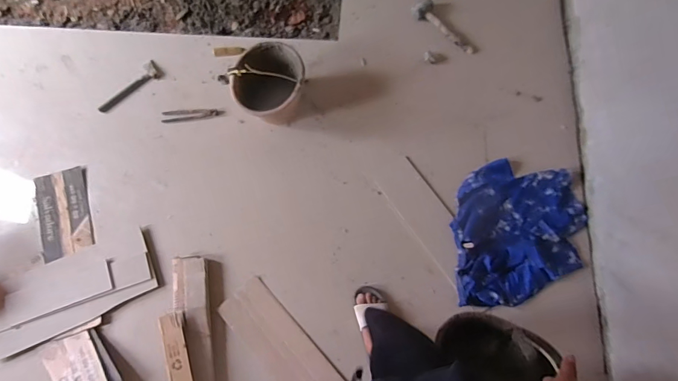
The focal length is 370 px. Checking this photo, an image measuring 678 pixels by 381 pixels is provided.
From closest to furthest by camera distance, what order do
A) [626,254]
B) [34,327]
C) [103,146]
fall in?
[626,254] < [34,327] < [103,146]

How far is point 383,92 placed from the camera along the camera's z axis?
4.751 ft

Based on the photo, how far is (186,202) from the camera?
141.2cm

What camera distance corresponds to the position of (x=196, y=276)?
1.291 metres

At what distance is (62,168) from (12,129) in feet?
0.994

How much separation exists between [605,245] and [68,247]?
6.075 ft

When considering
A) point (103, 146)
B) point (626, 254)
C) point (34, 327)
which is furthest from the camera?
point (103, 146)

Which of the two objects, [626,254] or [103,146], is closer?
[626,254]

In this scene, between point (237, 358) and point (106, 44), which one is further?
point (106, 44)

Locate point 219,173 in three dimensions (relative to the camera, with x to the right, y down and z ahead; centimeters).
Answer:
(-45.5, -6.6, 142.6)

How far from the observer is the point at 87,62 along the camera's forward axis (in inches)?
60.74

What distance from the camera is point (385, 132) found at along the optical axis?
4.682 ft

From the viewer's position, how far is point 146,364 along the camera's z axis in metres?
1.243

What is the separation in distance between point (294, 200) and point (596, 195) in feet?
3.485

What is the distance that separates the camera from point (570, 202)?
1.361 m

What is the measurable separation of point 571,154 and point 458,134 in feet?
1.485

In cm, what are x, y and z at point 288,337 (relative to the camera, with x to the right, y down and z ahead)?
(-17.0, 49.5, 125.6)

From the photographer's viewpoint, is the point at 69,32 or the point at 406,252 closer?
the point at 406,252

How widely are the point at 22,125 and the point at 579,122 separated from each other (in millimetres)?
2201

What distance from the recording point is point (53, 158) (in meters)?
1.463

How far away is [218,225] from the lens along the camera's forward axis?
4.510 feet

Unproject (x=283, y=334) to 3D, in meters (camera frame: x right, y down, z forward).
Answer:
(-0.186, 0.486, 1.259)

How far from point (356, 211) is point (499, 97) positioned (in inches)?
29.83
